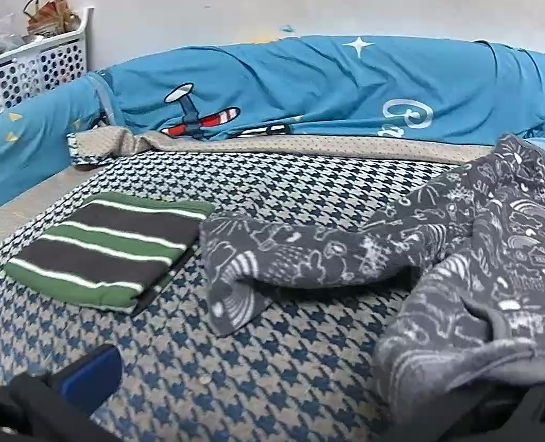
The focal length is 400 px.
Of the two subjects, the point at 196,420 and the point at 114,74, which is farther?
the point at 114,74

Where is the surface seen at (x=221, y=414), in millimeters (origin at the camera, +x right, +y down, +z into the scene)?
(-34, 133, 249)

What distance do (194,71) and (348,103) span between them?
0.947 ft

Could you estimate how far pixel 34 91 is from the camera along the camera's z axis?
688mm

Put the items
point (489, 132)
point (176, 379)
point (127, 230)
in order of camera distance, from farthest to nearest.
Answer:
point (489, 132) → point (127, 230) → point (176, 379)

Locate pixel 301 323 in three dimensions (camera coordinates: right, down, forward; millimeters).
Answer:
(24, 85, 322)

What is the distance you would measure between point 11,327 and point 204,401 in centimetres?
23.3

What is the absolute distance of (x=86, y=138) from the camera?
674mm

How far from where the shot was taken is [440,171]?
1.684ft

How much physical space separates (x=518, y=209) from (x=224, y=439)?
389 mm

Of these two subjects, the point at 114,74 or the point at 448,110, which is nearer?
the point at 448,110

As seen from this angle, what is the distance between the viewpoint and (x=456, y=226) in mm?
361

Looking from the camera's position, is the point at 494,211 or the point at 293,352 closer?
the point at 293,352

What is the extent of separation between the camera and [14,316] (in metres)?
0.346

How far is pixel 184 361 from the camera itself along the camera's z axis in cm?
29.2

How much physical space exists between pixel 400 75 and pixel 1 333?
0.624 meters

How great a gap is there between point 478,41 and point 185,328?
1.943ft

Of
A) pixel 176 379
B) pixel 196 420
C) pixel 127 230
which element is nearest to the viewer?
pixel 196 420

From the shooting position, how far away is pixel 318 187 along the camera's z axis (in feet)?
1.684

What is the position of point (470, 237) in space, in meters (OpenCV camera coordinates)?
(0.185, 0.012, 0.337)

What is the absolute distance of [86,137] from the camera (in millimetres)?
674

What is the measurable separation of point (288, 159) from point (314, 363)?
1.225 ft

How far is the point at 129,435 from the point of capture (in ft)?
0.785
